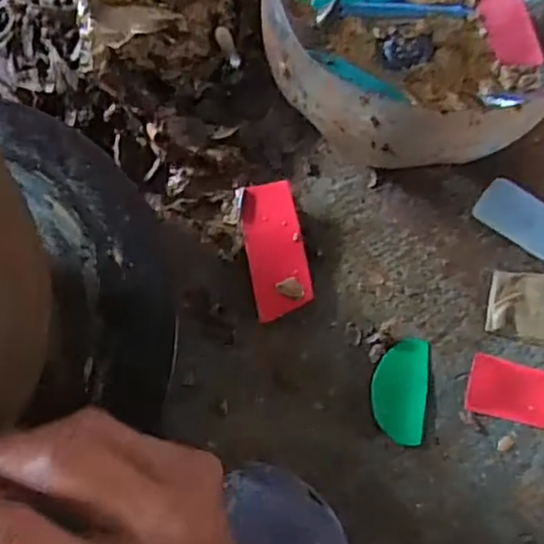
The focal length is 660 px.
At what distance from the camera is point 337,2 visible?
0.583 metres

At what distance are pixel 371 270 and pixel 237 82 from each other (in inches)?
7.66

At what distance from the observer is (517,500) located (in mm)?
524

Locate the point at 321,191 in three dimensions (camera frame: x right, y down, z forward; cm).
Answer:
(4.2, -6.9, 57.1)

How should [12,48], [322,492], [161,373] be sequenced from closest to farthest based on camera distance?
[161,373], [322,492], [12,48]

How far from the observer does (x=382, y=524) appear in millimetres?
511

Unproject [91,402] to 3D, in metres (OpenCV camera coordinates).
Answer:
(-0.122, 0.088, 0.436)

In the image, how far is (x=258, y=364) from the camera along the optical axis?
0.541 meters

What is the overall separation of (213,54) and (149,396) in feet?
0.957

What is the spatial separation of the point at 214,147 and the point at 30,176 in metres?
0.156

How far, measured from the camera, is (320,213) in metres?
0.566

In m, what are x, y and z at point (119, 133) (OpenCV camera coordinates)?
(-0.129, -0.117, 0.556)

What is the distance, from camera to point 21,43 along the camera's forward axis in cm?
56.2

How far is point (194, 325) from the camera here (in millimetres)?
547

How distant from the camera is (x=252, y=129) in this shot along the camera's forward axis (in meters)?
0.570

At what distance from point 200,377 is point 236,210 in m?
0.143

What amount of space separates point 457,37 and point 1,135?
1.263 ft

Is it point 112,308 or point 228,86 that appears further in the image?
point 228,86

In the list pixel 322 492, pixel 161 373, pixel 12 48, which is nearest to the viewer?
pixel 161 373

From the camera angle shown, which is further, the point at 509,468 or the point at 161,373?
the point at 509,468

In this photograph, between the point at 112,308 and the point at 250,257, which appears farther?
the point at 250,257

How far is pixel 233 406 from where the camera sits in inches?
21.01

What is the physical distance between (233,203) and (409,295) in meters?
0.166
